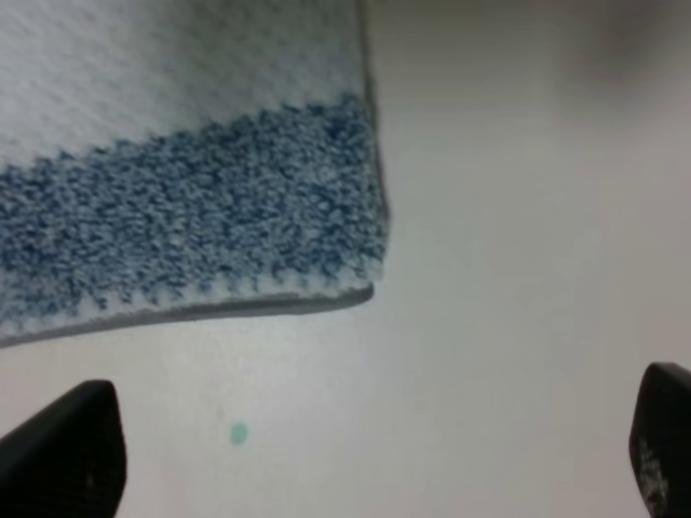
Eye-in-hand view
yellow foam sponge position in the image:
yellow foam sponge not visible
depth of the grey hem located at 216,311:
20.8 cm
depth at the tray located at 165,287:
no tray visible
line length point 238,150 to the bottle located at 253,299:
not in view
